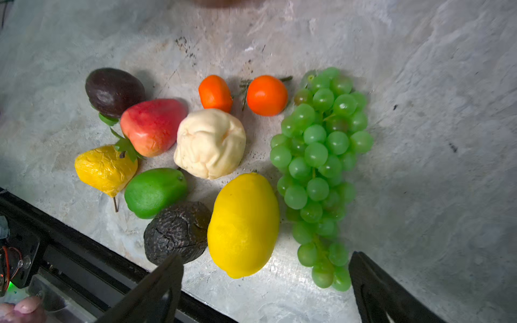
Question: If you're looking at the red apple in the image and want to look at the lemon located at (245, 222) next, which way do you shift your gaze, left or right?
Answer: Right

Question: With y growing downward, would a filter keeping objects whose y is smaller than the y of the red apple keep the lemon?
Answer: No

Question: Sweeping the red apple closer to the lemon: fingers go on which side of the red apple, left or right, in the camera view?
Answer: Left

